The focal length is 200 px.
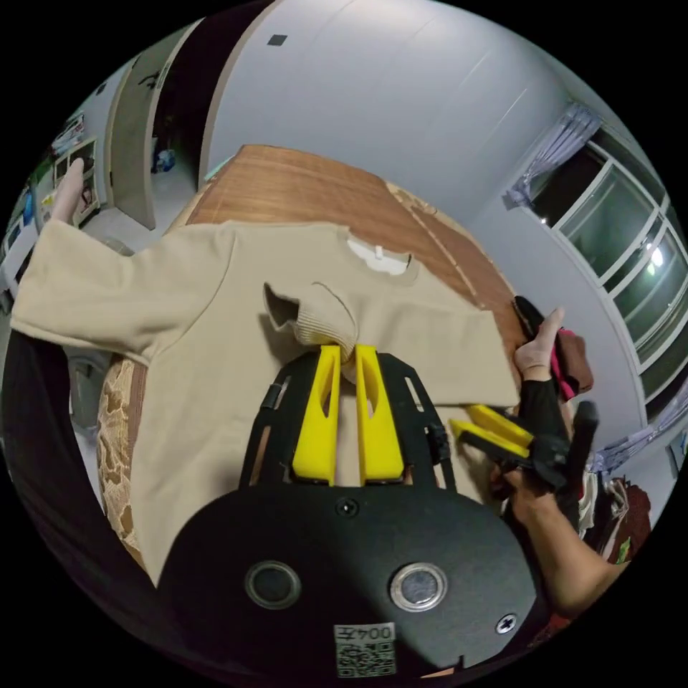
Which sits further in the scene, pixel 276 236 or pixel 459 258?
pixel 459 258

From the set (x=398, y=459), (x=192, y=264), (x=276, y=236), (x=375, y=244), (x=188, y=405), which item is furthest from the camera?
(x=375, y=244)

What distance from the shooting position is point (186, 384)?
162 mm

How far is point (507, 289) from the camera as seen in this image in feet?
3.13

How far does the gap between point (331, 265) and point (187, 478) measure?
1.186ft

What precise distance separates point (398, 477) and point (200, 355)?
21.4cm

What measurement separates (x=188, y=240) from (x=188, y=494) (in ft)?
1.11

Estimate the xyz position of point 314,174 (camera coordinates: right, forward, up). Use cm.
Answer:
(-13.1, 62.5, 71.5)

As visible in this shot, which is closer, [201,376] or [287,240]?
[201,376]

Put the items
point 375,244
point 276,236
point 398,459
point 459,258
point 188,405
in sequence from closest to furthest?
point 398,459 → point 188,405 → point 276,236 → point 375,244 → point 459,258

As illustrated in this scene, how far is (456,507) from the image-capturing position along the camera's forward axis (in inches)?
1.71

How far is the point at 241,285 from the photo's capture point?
242mm

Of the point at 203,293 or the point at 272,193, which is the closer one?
the point at 203,293

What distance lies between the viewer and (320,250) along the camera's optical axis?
0.35 meters

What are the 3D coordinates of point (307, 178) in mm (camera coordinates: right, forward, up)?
(-145, 571, 630)

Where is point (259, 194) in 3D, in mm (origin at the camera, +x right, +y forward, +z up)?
(-220, 392, 397)

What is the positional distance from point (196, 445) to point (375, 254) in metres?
0.47

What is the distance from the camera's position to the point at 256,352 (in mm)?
213

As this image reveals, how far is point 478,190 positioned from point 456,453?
265.7 centimetres

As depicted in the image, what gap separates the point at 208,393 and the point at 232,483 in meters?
0.09

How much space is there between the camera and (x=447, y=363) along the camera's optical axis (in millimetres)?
324

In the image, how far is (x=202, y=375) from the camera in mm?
174

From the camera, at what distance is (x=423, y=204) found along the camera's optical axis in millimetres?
1035
